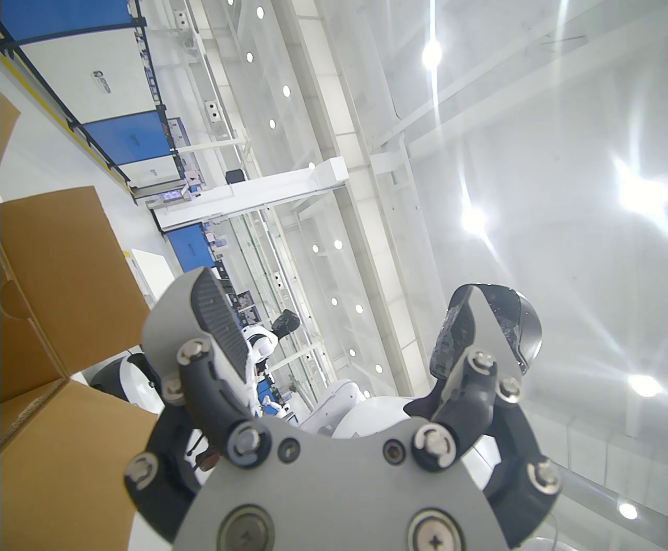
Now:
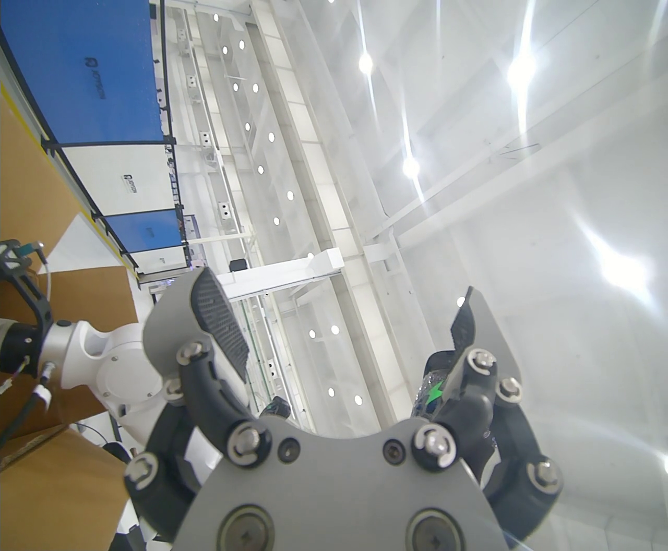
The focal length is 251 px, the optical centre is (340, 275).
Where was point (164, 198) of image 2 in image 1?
[143, 97]
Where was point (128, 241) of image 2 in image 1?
[113, 152]
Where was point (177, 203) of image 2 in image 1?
[158, 103]
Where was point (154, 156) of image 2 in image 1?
[123, 45]
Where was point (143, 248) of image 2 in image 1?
[131, 159]
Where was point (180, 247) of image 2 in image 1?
[170, 157]
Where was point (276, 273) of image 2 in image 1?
[276, 186]
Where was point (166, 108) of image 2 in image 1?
out of view
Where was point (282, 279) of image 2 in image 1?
[283, 192]
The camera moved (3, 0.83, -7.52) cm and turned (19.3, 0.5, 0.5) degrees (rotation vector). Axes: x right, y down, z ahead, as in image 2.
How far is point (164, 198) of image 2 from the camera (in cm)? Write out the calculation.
Same point in image 1: (143, 97)
Lens distortion: too large to triangulate
Depth ≈ 324.3 cm
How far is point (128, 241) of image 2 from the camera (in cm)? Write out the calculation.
Same point in image 1: (113, 152)
Lens distortion: too large to triangulate
Depth ≈ 393.4 cm
